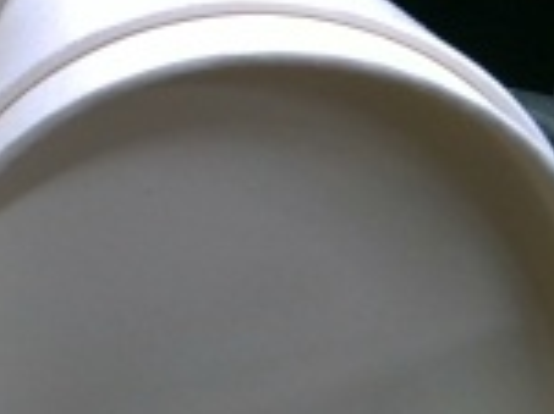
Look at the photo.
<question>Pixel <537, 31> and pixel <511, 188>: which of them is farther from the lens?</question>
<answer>Pixel <537, 31>.</answer>
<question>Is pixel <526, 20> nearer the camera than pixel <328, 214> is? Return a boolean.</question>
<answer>False</answer>
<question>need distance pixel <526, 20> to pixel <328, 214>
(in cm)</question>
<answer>Approximately 105.7 centimetres.</answer>
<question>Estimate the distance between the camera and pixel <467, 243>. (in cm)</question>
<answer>Approximately 8.3 centimetres.</answer>
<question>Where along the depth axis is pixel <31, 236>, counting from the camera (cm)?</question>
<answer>Approximately 7.4 centimetres.</answer>
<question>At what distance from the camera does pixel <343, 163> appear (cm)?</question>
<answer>Approximately 7.7 centimetres.</answer>
